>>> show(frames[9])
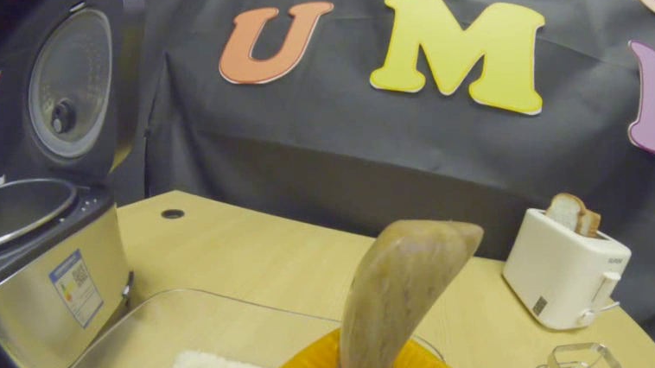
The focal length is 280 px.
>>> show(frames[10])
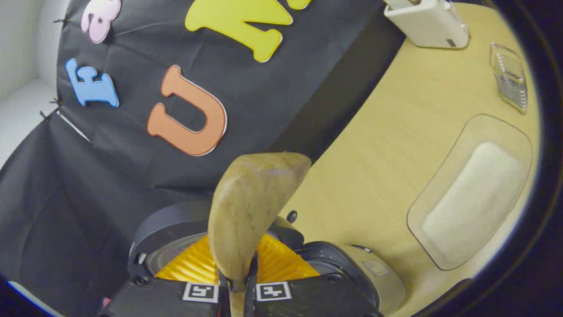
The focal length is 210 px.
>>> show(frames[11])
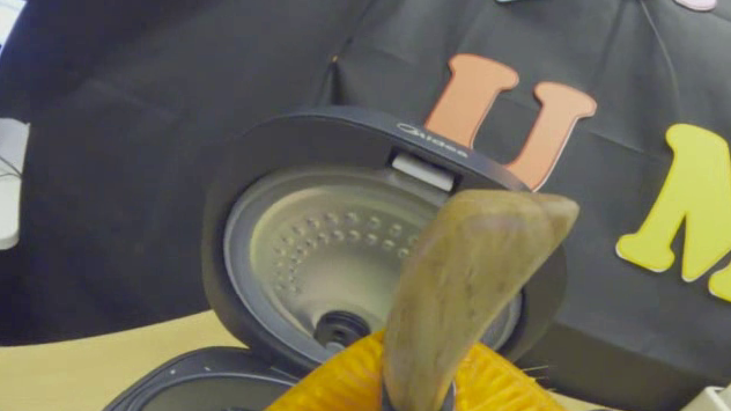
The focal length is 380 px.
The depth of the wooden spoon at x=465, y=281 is 8.0 cm.
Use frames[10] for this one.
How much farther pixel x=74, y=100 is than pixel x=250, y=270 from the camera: 47.9 cm.
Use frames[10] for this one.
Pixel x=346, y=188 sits 55.8 cm from the camera.
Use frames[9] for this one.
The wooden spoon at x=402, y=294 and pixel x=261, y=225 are 55.5 cm apart.
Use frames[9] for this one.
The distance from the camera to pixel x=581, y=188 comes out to 39.7 cm.
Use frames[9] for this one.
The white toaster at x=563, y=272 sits 26.3 cm from the camera.
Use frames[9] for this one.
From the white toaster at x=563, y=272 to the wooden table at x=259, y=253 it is 47.2 cm.
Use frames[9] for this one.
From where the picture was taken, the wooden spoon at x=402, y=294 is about 7.0 cm away.
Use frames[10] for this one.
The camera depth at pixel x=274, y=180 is 8.4 cm.
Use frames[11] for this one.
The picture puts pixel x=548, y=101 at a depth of 67.0 cm.
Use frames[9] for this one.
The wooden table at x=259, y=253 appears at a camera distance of 45.9 cm.
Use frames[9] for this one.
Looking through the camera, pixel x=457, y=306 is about 33.7 cm away.
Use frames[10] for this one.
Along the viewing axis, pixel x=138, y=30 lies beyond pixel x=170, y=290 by 39.0 cm.
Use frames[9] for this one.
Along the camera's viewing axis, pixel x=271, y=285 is 36.2 cm out.
